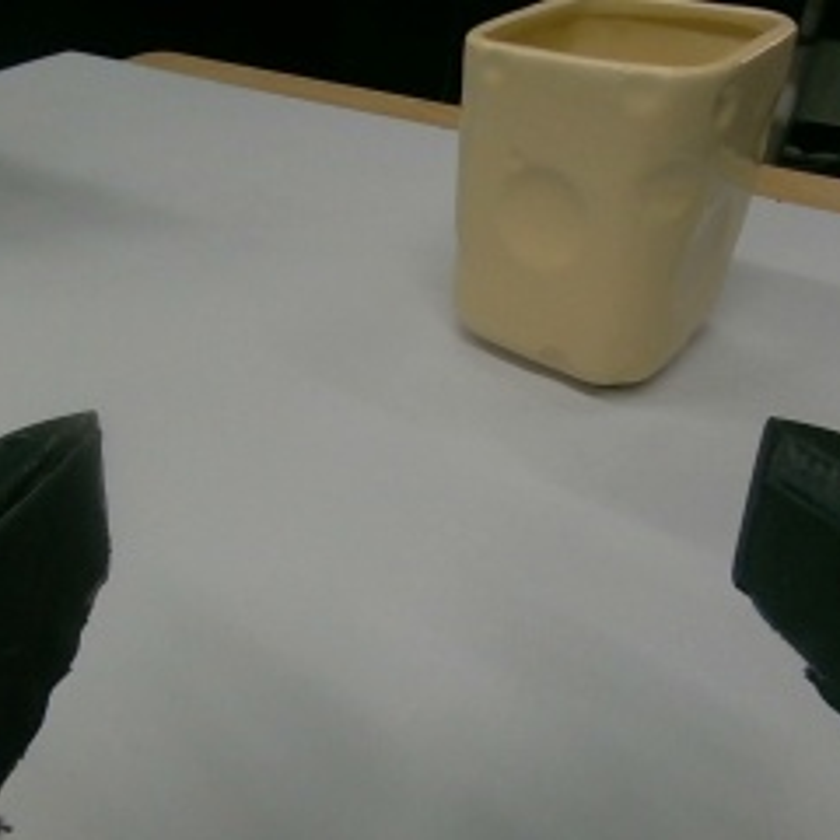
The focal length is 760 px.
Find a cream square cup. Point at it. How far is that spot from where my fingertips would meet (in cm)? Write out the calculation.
Where the fingertips would meet: pixel (405, 463), depth ≈ 11.2 cm
Cream square cup: pixel (610, 187), depth ≈ 22.0 cm
Ahead = object depth − fingertip depth = 22.0 − 11.2 = 10.8 cm
Right of the fingertips ≈ 6.8 cm
Down from the fingertips ≈ -7.4 cm
Straight-line distance = √(ahead² + right² + down²) = √(10.8² + 6.8² + (-7.4)²) = 14.8 cm
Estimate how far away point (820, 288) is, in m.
0.319
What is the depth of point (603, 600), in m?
0.204
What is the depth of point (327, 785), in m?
0.170
